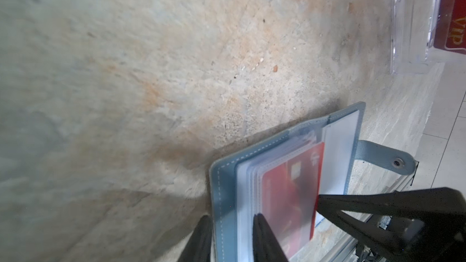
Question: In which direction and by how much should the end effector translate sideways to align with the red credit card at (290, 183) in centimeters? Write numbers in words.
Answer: right: four centimetres

